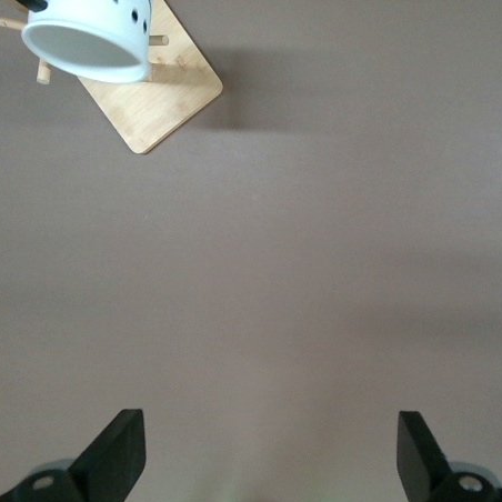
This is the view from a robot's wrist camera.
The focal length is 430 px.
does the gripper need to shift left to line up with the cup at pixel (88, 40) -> yep
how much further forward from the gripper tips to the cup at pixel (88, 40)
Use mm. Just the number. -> 179
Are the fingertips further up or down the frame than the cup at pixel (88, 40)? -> down
